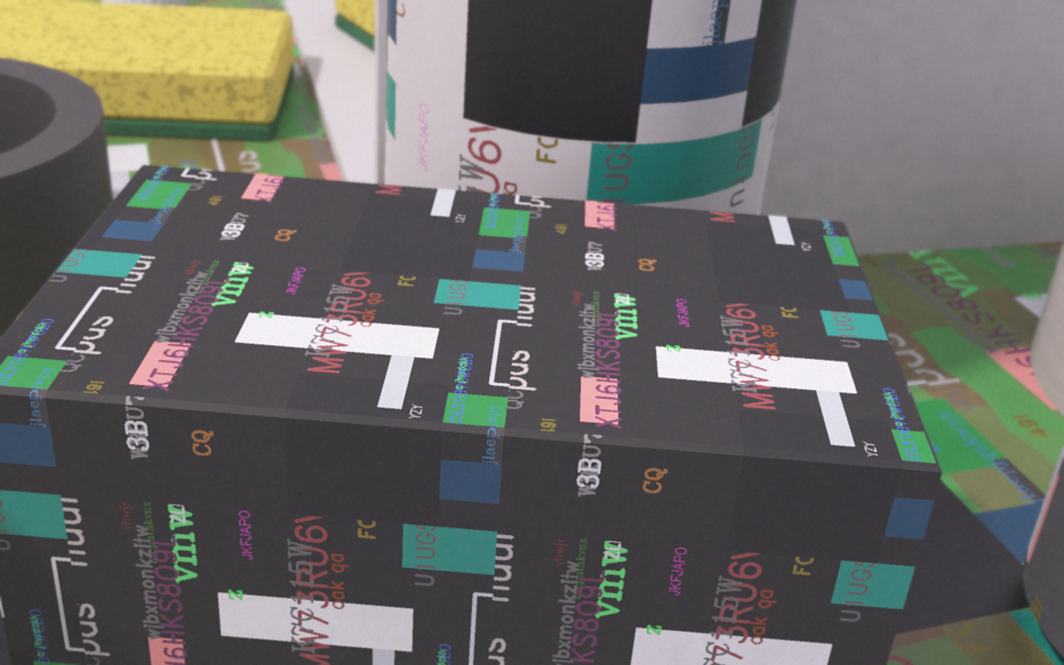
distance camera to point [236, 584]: 17 cm
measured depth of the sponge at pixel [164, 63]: 42 cm
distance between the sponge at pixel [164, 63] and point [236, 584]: 29 cm
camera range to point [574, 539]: 17 cm
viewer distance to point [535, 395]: 17 cm
